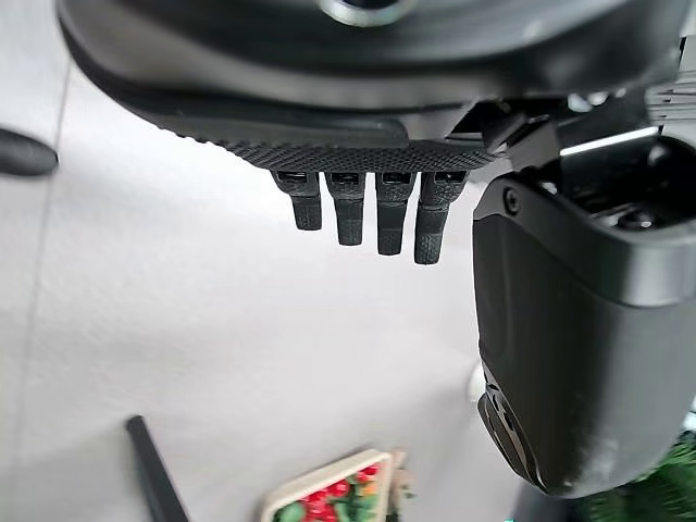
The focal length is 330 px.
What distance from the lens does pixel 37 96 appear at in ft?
1.448

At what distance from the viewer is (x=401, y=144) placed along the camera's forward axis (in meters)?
0.065

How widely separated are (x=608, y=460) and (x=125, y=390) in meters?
0.747

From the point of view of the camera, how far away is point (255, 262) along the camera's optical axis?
0.708 m

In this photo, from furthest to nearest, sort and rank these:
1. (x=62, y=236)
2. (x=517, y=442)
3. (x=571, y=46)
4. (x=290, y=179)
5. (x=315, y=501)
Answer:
(x=315, y=501) → (x=62, y=236) → (x=290, y=179) → (x=517, y=442) → (x=571, y=46)

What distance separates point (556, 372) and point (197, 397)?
2.564 ft

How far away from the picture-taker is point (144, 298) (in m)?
0.586

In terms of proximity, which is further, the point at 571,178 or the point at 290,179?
the point at 290,179

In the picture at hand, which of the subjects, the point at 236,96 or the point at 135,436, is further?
the point at 135,436

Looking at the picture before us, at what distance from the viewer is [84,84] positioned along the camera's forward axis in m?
0.473

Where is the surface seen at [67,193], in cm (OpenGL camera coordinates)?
(-44.5, 11.6, -48.7)

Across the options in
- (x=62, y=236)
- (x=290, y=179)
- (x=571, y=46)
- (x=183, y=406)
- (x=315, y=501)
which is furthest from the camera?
(x=315, y=501)

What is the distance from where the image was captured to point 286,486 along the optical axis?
898 mm

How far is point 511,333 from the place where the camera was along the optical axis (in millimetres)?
83

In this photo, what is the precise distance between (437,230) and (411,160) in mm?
64

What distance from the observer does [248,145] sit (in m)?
0.080

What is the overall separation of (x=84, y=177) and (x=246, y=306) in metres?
0.352

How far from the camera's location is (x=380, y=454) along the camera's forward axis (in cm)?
106.5

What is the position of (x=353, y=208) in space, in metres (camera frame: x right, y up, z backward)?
(-0.006, 0.032, -0.164)

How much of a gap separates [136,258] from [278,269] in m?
0.271

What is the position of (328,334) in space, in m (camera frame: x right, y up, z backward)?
(-0.105, -0.173, -0.906)

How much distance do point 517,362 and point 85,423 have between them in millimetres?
759

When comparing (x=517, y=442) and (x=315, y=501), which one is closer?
(x=517, y=442)
